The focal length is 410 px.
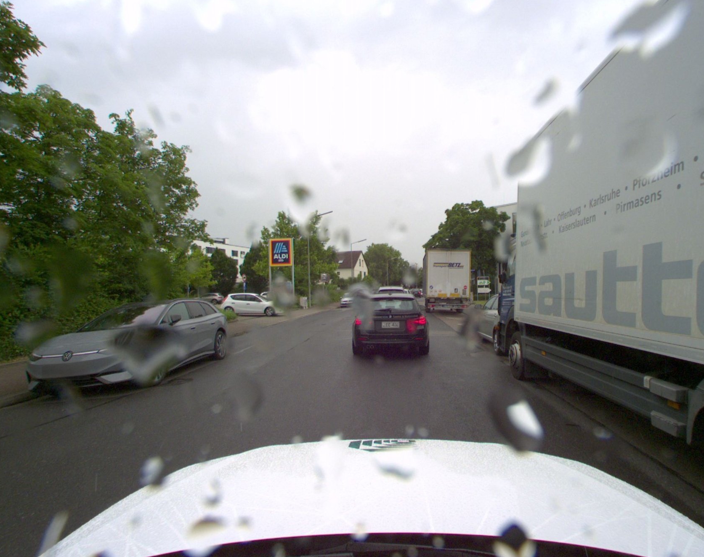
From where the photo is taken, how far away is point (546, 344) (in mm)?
5324

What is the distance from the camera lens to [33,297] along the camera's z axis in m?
10.4

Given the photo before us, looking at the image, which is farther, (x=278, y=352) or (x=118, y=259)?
(x=118, y=259)

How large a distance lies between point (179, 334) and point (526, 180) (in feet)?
22.9

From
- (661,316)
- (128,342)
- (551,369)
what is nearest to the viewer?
(661,316)

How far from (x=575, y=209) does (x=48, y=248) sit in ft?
43.5

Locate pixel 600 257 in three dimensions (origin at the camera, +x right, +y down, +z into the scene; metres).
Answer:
(2.41, -0.20, 3.79)

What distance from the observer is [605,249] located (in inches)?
146

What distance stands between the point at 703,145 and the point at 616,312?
1486 millimetres

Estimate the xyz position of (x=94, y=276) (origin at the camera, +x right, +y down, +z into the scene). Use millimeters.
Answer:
(-7527, -40, 12517)

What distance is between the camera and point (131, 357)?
6855mm

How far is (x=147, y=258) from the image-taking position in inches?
626

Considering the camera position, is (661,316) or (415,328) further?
(415,328)

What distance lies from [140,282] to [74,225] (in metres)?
3.59

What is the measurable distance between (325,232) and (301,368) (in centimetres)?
4096

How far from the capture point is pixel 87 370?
662 centimetres

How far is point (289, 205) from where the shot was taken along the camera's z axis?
163ft

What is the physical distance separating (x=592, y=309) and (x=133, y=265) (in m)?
15.3

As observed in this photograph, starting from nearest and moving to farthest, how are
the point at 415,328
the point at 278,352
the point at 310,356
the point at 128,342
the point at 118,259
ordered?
the point at 128,342 < the point at 415,328 < the point at 310,356 < the point at 278,352 < the point at 118,259

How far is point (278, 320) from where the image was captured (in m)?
23.8

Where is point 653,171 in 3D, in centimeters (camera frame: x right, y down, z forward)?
(235, -82, 304)

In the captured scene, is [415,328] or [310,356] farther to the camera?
[310,356]

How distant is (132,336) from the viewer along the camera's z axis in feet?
23.1
